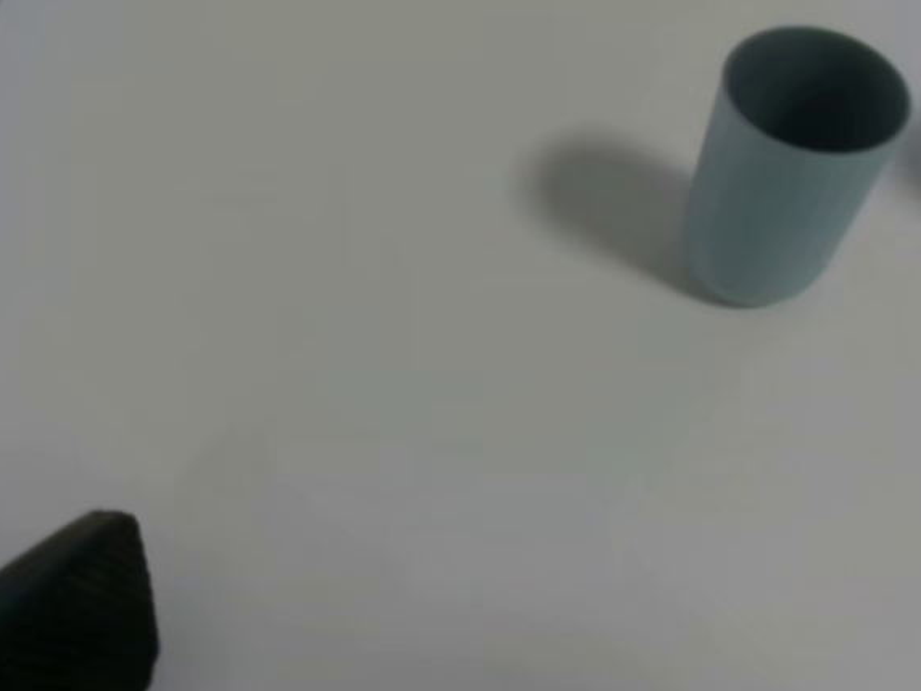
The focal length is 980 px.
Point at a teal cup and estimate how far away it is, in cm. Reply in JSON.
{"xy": [810, 115], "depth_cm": 36.2}
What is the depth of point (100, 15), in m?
0.478
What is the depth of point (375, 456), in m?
0.335
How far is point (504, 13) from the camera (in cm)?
49.1
